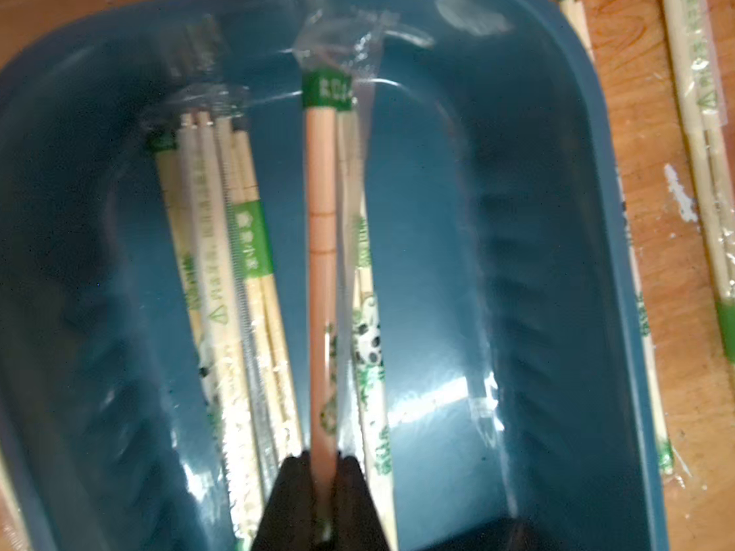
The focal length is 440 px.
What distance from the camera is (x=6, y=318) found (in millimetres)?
99

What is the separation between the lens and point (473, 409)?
0.199 meters

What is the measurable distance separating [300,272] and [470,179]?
74 mm

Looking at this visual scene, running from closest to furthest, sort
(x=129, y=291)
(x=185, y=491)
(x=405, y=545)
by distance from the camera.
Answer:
(x=129, y=291)
(x=185, y=491)
(x=405, y=545)

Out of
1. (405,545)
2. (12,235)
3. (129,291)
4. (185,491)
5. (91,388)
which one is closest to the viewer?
(12,235)

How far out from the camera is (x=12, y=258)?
0.331 ft

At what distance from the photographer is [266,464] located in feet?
0.585

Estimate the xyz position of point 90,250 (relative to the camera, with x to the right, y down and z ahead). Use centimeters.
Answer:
(-9.3, -0.8, 13.8)

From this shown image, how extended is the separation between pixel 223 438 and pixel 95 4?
6.17 inches

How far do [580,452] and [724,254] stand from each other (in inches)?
4.40

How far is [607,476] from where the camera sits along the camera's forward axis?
16.2 centimetres

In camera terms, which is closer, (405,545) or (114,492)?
(114,492)

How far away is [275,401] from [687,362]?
18.5cm

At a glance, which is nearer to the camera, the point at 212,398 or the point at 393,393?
the point at 212,398

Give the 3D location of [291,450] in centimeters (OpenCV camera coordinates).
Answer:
(-3.1, 6.3, 17.9)

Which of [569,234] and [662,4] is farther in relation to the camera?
[662,4]

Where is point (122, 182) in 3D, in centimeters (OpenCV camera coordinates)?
(-8.9, -3.1, 14.7)

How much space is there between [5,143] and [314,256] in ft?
0.251

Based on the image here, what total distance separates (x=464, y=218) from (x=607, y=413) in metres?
0.076

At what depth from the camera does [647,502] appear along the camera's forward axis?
149 mm

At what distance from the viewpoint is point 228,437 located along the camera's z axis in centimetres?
17.0

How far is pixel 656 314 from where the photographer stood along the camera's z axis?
0.700 feet

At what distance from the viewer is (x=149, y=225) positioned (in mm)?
153
